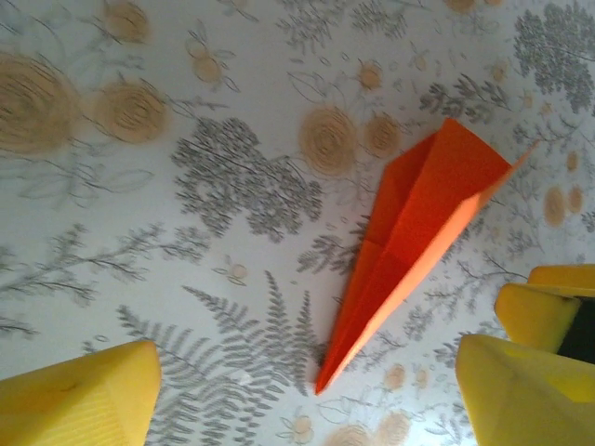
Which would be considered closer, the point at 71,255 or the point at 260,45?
the point at 71,255

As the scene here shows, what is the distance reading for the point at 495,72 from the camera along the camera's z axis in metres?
0.292

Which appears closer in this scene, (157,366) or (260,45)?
(157,366)

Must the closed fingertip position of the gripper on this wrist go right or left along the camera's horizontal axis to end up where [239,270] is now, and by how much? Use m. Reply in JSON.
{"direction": "left", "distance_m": 0.034}

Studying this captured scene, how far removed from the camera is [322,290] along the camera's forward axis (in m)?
0.214

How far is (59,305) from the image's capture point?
150 millimetres

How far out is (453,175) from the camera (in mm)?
254

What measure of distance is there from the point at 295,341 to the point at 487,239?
18.5 centimetres

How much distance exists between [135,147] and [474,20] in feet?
0.883

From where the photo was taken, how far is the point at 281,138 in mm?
199

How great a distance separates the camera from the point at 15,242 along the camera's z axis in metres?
0.142

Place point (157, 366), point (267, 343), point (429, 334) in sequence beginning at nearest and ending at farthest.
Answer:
point (157, 366) → point (267, 343) → point (429, 334)

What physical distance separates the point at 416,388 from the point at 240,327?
146 mm

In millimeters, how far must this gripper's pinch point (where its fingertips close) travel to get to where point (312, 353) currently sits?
126

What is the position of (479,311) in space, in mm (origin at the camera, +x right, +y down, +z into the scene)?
(143, 71, 288)

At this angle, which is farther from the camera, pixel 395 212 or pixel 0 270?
pixel 395 212

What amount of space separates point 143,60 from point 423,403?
0.277 metres

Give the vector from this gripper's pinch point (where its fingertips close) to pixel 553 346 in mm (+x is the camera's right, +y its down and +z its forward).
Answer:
(91, 11, 38)

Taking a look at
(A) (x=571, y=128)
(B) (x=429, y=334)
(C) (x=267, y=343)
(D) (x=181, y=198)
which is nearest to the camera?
(D) (x=181, y=198)

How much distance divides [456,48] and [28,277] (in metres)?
0.300

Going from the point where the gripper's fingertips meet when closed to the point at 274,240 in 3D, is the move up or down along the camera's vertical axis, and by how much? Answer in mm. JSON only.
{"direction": "up", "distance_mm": 25}

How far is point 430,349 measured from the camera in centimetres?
26.2

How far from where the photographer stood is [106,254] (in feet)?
0.518

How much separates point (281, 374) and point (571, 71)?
393mm

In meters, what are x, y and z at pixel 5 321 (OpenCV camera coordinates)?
(-0.116, 0.038, 0.141)

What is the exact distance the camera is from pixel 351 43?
22.1 centimetres

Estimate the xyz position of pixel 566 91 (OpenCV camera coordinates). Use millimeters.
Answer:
(258, -128, 348)
